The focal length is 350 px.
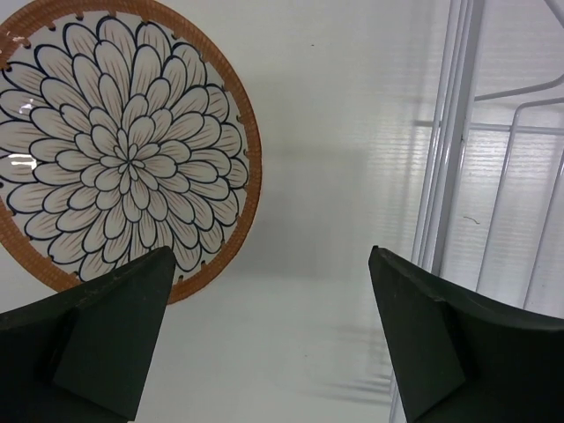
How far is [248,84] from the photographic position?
234mm

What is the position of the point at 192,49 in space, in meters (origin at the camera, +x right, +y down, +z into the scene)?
(-0.056, -0.098, 0.207)

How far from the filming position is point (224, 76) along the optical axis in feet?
0.668

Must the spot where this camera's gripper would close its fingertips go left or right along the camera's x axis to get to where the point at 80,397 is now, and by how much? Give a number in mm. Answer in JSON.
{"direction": "left", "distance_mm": 42}

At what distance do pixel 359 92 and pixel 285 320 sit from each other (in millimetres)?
175

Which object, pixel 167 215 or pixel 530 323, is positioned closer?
pixel 530 323

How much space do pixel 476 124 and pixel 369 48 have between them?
0.085 meters

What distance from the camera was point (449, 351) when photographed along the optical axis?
7.7 centimetres

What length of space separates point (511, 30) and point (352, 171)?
0.128 m

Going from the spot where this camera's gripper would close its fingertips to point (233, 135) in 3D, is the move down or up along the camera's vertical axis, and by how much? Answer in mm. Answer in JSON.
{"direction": "up", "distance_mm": 67}

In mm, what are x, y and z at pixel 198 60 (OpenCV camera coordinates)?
(-53, -92, 209)

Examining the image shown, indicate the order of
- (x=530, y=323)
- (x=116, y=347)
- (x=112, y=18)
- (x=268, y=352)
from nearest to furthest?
(x=530, y=323)
(x=116, y=347)
(x=112, y=18)
(x=268, y=352)

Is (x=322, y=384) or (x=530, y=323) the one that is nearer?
(x=530, y=323)

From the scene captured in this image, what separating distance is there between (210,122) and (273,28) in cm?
7.4

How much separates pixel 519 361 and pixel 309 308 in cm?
21.6

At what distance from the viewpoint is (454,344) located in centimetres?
7.5

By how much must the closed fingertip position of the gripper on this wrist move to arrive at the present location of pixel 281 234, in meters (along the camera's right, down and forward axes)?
(0.004, -0.002, 0.105)

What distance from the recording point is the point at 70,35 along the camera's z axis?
217 mm

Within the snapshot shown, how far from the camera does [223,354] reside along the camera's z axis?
0.923 ft

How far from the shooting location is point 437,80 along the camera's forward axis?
0.721ft

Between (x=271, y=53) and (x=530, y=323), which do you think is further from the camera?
(x=271, y=53)

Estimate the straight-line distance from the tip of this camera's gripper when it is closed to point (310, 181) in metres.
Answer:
0.105

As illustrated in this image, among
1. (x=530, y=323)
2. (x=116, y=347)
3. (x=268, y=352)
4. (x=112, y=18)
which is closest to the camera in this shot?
(x=530, y=323)

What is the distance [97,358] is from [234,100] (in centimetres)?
15.9

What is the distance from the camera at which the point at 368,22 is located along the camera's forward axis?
0.713 feet

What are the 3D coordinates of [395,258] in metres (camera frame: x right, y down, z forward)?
(0.039, 0.017, 0.123)

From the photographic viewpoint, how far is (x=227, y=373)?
0.934 ft
